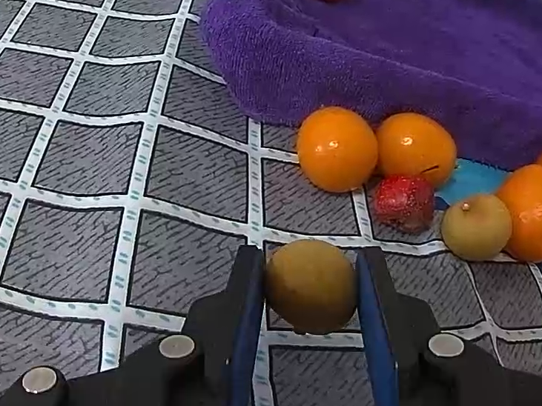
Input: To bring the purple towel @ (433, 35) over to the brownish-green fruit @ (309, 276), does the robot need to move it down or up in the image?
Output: down
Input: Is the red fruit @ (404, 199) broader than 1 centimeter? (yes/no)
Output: yes
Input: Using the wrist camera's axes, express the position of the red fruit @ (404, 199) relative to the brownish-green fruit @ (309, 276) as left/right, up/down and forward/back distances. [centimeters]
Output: 3.5 to the right, 1.2 up and 5.6 forward
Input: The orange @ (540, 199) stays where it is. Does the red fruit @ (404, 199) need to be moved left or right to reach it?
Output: right
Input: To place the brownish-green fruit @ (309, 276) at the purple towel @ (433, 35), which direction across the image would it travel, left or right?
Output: right
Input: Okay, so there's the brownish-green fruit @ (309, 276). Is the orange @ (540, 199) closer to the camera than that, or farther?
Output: farther
